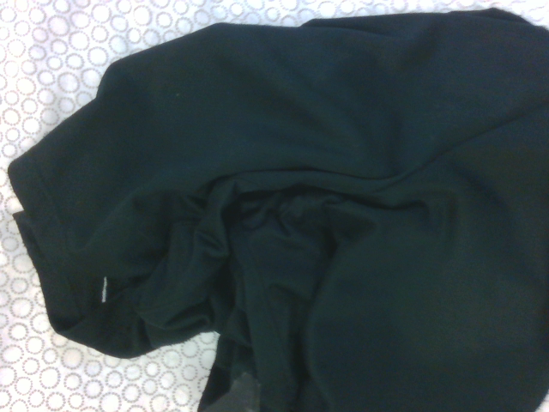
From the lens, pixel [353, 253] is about 0.424 m away.
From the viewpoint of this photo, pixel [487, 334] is 0.423 m away.
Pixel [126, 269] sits 0.437 m from the camera.
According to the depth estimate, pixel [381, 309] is 0.426 m from the camera.
